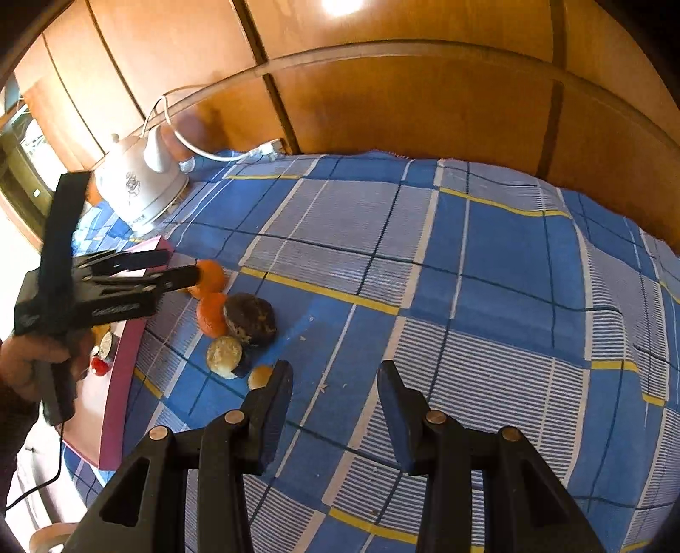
1. Estimate the depth separation of the spot at (x=213, y=319) relative to the spot at (x=427, y=418). Answer in mm. Number only.
123
2. Give the depth of the spot at (x=262, y=355) relative to the camera. Answer in mm. Number only.
206
3. Who is nearer to the camera, the spot at (x=480, y=123) or the spot at (x=309, y=382)?
spot at (x=309, y=382)
4. how far apart the spot at (x=309, y=382) and the spot at (x=427, y=418)
Answer in mm. Number only.
123
5. I'd like the distance from the camera to the spot at (x=250, y=351). Answer in mm. Number only.
209
6. Can you measure the spot at (x=250, y=351) to the spot at (x=480, y=123) in mm? Number only.
366
7. Please tell me the depth of the spot at (x=269, y=360) as seen from the camera. Answer in mm. Number only.
203
